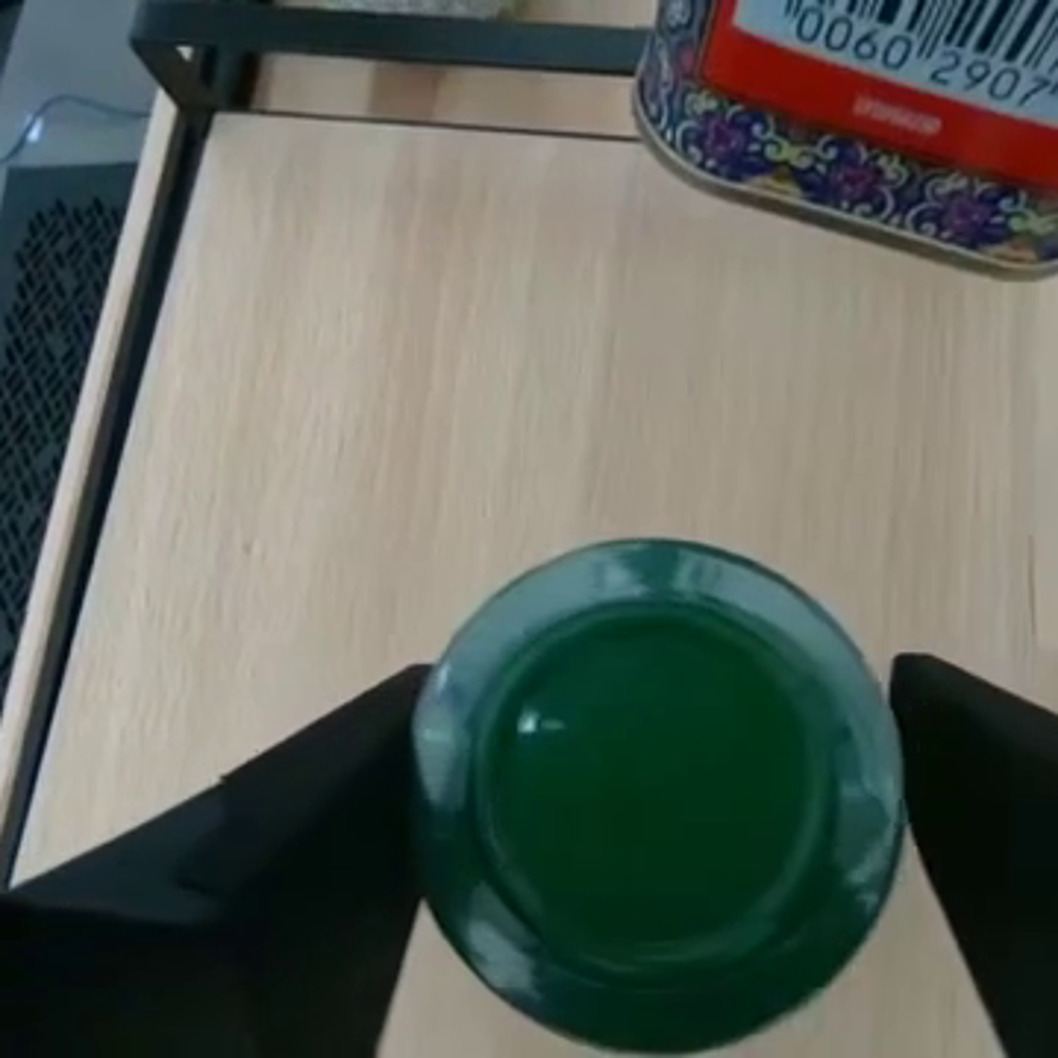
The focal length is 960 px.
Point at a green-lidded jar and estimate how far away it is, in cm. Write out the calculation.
Location: (662, 818)
Edge pixels: (421, 796), (900, 796)
Size in pixels = 900 - 421 = 479 px
Actual size ~ 4.1 cm
Depth = focal length * actual size / size in pixels = 960 * 4.1 / 479 = 8.2 cm
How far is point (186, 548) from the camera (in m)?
0.204
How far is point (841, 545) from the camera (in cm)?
19.4
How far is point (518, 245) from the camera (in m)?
0.215
